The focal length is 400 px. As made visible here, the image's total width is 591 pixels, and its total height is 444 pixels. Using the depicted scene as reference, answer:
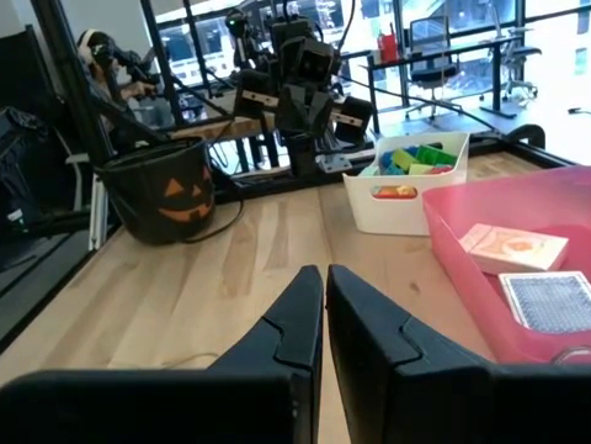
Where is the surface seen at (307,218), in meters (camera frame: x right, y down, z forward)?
(0.018, -0.005, 0.614)

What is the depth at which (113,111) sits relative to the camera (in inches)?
27.13

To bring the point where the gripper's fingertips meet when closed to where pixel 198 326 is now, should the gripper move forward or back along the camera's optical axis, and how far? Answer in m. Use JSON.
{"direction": "forward", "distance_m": 0.302}

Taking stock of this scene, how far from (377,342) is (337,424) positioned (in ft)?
0.798

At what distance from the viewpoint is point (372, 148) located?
88.7 centimetres

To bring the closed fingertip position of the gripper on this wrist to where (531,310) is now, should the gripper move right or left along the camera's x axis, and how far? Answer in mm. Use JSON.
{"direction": "right", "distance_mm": 174}

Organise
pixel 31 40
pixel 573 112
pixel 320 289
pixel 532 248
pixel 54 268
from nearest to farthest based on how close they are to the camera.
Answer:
pixel 320 289 < pixel 532 248 < pixel 54 268 < pixel 31 40 < pixel 573 112

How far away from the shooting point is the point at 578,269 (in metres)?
0.381

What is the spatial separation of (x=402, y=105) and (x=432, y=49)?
723 millimetres

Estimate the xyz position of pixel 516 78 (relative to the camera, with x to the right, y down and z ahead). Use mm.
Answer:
(2605, -1689, 4698)

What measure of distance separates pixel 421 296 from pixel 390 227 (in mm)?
138

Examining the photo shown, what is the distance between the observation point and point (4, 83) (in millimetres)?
3587

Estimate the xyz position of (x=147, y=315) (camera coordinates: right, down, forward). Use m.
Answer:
(-0.166, 0.104, 0.449)

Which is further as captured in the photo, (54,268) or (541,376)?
(54,268)

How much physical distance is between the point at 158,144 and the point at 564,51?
16.516ft

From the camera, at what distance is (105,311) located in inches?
18.55

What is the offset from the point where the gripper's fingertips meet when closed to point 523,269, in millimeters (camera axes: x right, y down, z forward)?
(201, 26, 261)

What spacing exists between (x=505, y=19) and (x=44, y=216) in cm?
521.6

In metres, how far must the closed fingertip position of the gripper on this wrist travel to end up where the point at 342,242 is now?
0.417

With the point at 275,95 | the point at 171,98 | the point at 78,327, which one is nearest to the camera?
the point at 78,327

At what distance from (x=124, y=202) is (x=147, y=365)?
28.3 cm

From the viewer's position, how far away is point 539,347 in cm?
23.3

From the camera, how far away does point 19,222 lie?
0.791 meters

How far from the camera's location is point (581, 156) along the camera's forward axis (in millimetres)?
2931

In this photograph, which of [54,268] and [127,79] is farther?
[127,79]

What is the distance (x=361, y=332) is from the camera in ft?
0.238

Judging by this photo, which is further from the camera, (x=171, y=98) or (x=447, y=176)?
(x=171, y=98)
